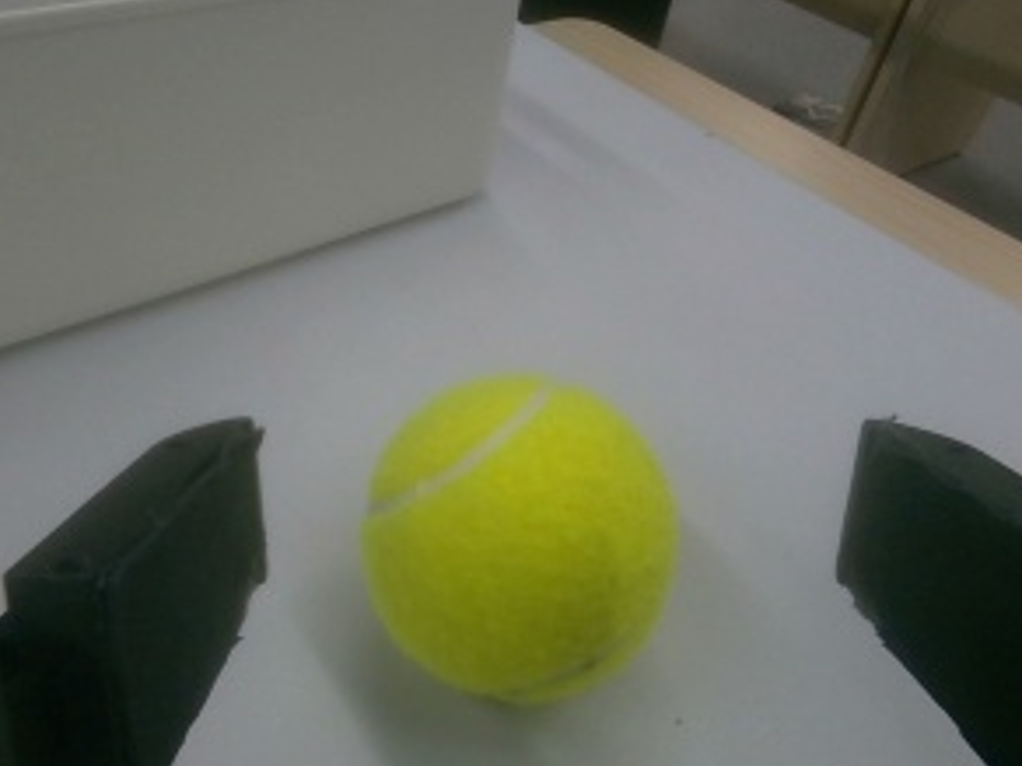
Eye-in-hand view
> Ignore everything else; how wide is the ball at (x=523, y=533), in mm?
Looks like 62 mm.
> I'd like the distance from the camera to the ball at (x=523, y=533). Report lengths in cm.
I'd estimate 13.4 cm.
